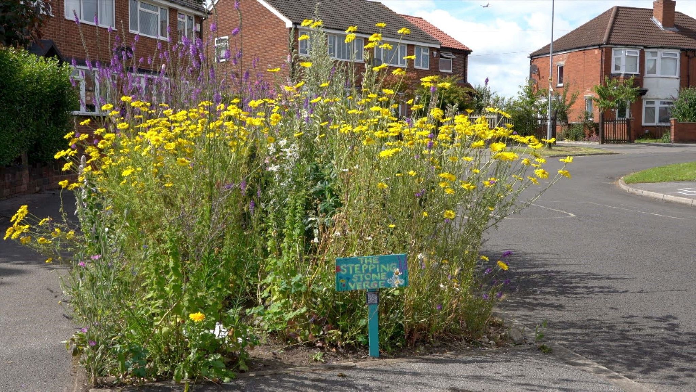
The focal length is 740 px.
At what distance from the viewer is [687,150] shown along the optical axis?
3538cm

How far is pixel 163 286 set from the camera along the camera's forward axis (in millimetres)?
4430

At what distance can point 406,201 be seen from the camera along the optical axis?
199 inches

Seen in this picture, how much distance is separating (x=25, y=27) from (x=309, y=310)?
410 inches

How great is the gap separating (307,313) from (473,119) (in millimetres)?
15626

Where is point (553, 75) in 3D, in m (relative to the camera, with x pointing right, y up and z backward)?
(14.27, 8.38, -51.69)

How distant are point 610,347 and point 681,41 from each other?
48091 millimetres

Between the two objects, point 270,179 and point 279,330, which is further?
point 270,179

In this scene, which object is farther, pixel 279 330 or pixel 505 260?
pixel 505 260

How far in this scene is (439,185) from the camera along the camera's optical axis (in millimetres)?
5090

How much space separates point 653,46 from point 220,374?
4814 centimetres

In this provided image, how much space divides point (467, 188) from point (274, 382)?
70.5 inches

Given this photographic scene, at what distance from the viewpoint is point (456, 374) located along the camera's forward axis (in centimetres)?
453

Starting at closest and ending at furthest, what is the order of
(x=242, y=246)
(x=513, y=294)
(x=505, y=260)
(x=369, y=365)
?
(x=369, y=365), (x=242, y=246), (x=513, y=294), (x=505, y=260)

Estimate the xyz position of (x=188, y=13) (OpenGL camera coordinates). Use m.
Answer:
(-6.34, 7.28, -29.61)

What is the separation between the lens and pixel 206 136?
17.3 ft

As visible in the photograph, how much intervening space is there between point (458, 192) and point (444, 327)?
94 centimetres

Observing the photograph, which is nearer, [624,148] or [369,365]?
[369,365]

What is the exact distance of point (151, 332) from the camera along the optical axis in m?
4.30

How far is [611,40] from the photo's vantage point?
152ft

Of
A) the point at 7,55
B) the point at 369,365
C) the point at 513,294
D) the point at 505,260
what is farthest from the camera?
the point at 7,55

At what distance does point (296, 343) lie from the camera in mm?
4973

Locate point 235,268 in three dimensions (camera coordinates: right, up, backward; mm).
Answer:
(-826, -530, -5449)
